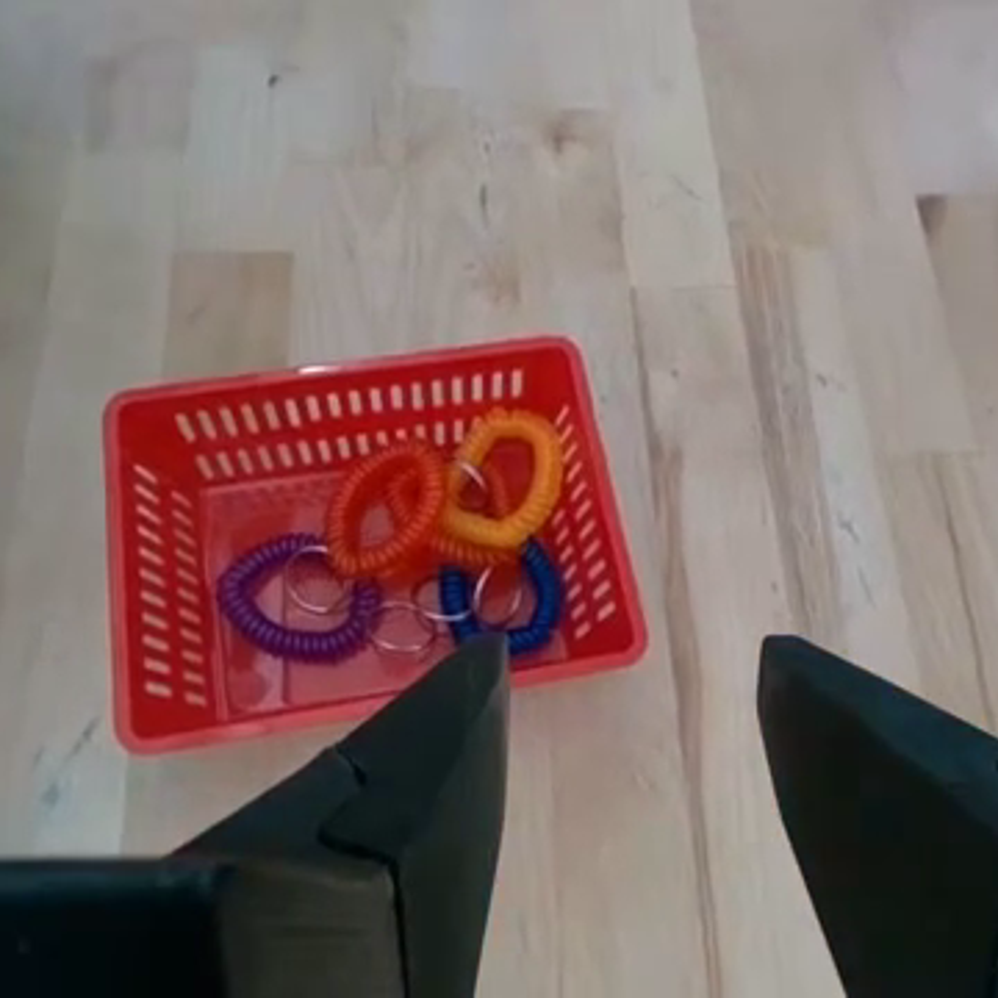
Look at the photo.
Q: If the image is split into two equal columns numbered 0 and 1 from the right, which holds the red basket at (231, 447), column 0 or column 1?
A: Column 1
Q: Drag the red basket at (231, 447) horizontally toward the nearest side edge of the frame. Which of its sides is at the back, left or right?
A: Right
